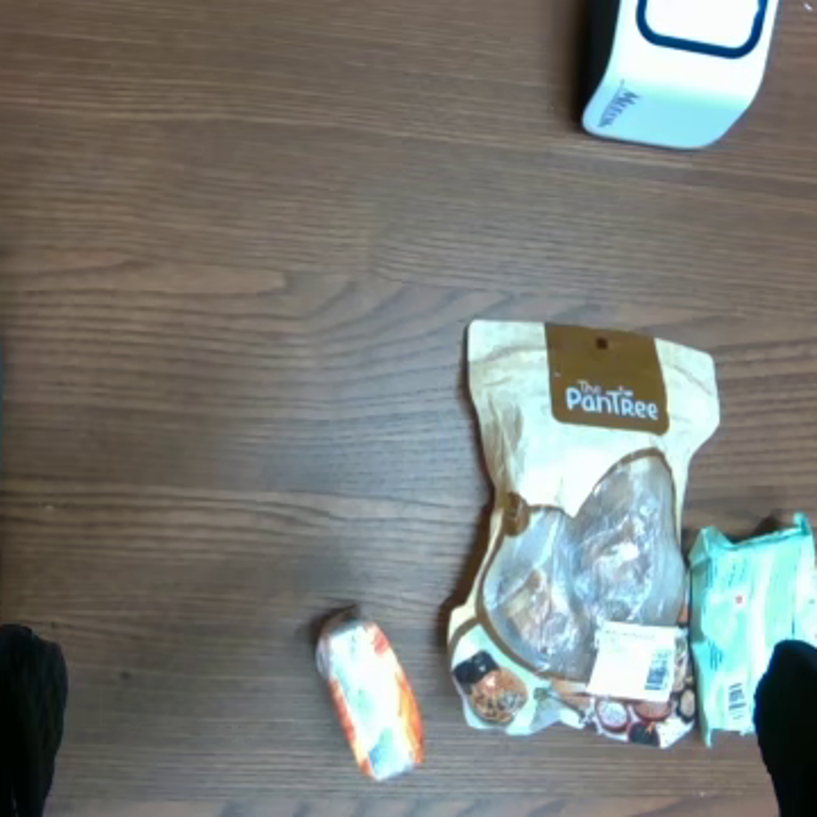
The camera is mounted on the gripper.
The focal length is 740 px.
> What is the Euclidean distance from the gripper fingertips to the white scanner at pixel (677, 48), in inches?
16 in
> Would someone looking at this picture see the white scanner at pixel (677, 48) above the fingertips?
yes
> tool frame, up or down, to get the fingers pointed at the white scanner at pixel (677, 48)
up
